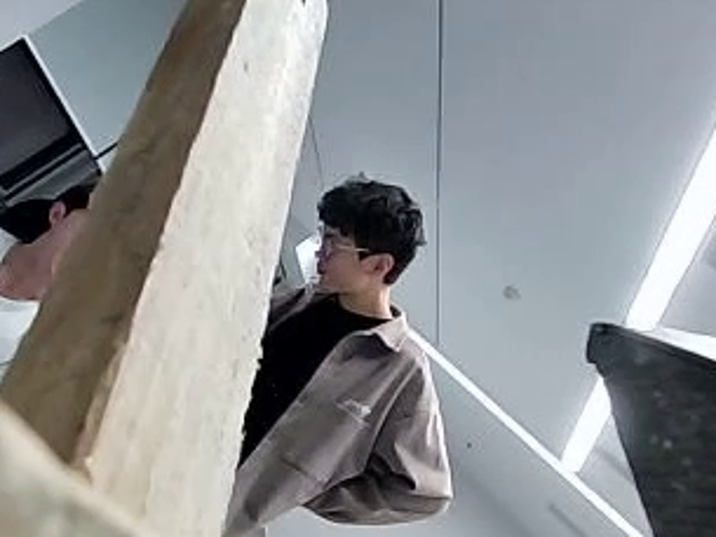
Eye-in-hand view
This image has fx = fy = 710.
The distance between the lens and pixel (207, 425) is 6.5 centimeters.
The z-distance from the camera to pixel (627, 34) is 171.9 centimeters.
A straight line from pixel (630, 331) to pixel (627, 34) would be 181.2 centimeters long.
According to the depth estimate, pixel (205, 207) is 7.3 centimeters from the camera.
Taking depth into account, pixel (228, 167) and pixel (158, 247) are 2.1 centimeters apart.
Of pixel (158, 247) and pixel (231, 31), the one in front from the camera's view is pixel (158, 247).
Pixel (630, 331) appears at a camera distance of 8.1 centimeters.
